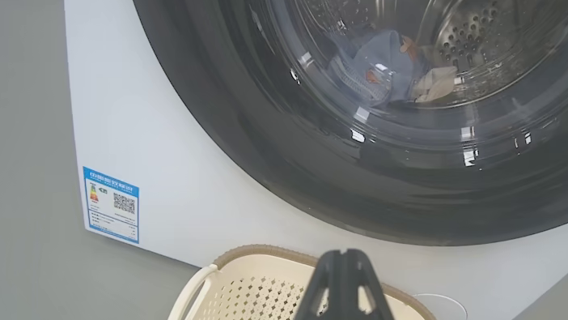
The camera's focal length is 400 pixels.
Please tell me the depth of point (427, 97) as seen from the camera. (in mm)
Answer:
The estimated depth of point (427, 97) from the camera is 395 millimetres.
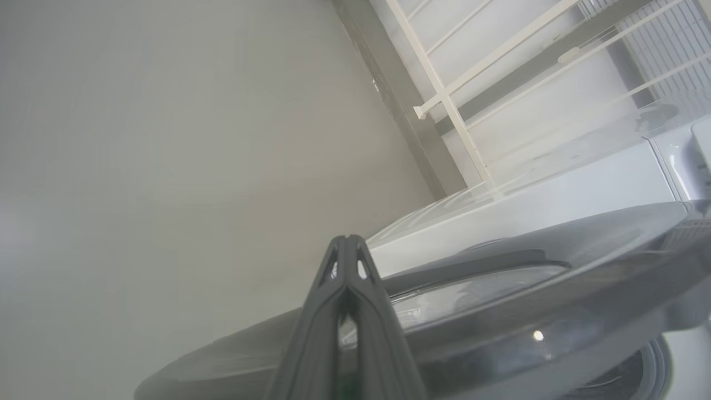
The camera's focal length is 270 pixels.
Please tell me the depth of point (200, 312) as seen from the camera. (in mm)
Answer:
The estimated depth of point (200, 312) from the camera is 543 millimetres.
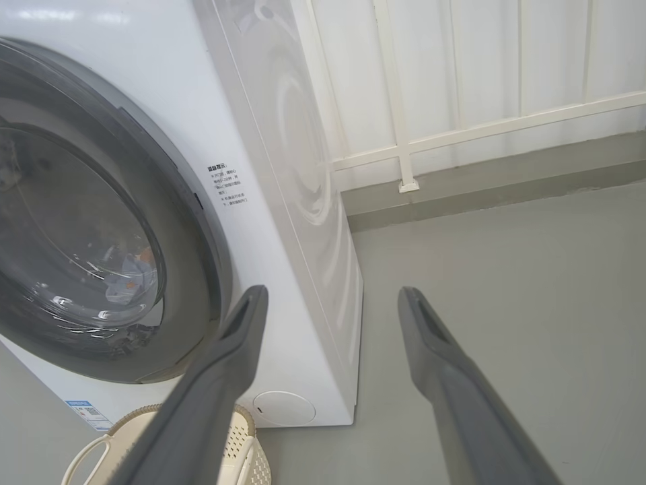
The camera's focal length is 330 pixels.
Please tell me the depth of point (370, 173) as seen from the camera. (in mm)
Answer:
The estimated depth of point (370, 173) from the camera is 1185 millimetres.
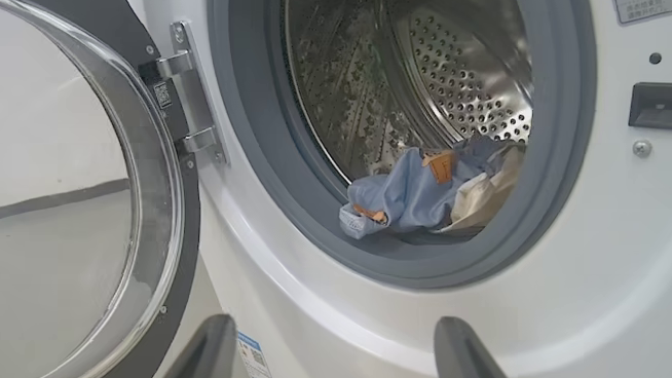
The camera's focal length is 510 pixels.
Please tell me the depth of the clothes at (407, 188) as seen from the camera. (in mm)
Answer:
The estimated depth of the clothes at (407, 188) from the camera is 448 millimetres.
